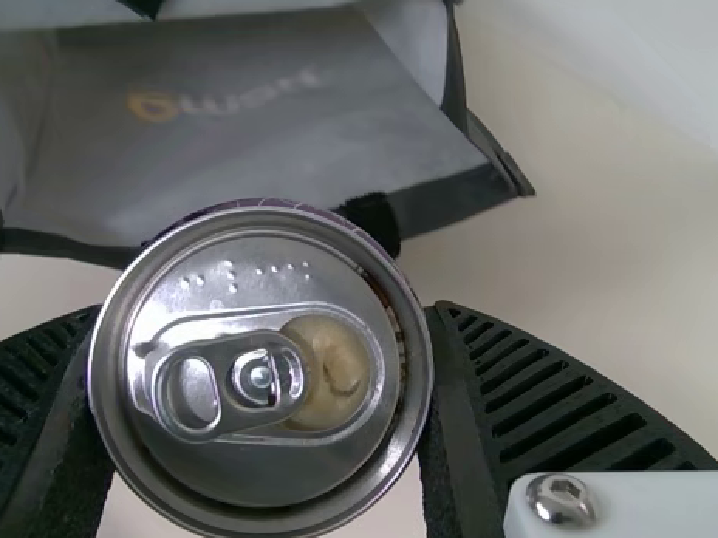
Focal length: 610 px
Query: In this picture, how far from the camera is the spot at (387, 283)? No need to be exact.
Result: Roughly 100 mm
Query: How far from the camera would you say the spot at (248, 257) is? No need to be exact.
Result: Roughly 96 mm
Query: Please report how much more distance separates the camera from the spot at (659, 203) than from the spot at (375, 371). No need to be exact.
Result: Roughly 390 mm
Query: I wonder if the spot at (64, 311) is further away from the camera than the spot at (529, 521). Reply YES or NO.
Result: YES
